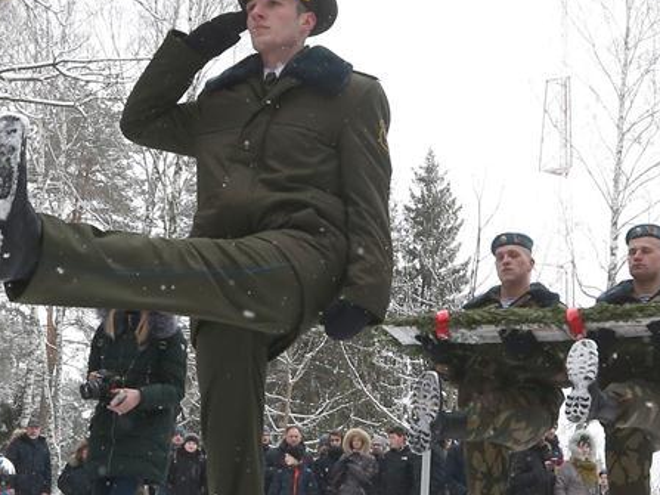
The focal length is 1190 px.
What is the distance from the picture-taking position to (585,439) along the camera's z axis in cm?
1615

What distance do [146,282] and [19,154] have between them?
0.45 metres

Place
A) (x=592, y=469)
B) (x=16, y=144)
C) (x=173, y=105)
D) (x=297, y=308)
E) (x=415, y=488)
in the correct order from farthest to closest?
1. (x=415, y=488)
2. (x=592, y=469)
3. (x=173, y=105)
4. (x=297, y=308)
5. (x=16, y=144)

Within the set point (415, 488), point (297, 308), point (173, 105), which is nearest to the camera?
point (297, 308)

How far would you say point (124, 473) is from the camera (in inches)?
261

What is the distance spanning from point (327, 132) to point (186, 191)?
2238 centimetres

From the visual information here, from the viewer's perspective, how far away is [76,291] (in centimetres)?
305

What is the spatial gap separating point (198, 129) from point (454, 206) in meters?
38.2

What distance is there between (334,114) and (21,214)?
1.36 metres

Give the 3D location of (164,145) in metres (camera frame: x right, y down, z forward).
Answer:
(-0.60, -0.37, 4.46)

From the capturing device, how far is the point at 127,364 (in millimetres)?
6900

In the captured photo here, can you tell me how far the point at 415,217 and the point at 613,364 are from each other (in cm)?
3606

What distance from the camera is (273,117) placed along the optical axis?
4086 mm

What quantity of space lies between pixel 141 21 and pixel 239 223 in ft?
69.3

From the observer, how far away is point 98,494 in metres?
6.77

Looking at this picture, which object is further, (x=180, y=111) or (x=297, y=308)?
(x=180, y=111)

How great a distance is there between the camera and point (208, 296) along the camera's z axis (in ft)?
10.9

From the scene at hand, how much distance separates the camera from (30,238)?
2990mm

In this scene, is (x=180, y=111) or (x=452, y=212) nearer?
(x=180, y=111)

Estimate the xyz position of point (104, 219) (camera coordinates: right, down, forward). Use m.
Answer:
(-4.86, -0.59, 26.65)

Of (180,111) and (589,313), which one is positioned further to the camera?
(589,313)

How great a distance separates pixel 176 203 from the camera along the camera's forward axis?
83.9 ft

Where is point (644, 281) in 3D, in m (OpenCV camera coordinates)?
(1.57, 0.17, 5.85)
